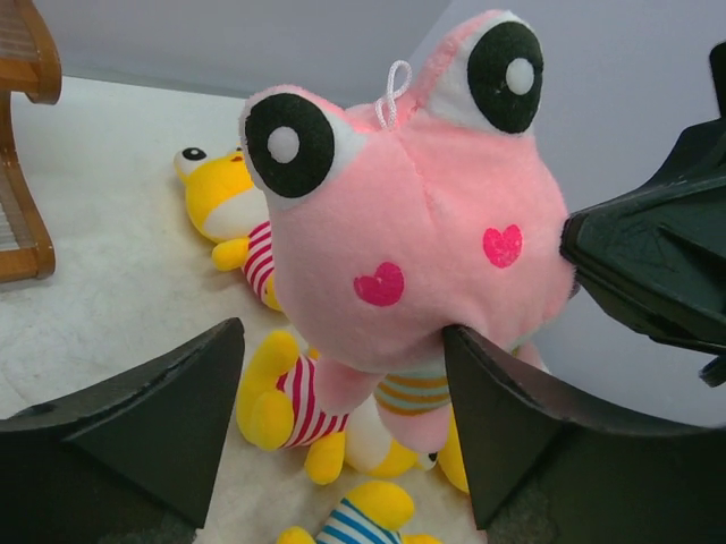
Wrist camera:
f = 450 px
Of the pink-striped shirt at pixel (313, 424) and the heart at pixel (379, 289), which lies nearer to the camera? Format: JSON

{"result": "heart"}

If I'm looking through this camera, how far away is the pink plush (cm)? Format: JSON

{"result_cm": 12.4}

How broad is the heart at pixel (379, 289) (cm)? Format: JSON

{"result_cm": 1.4}

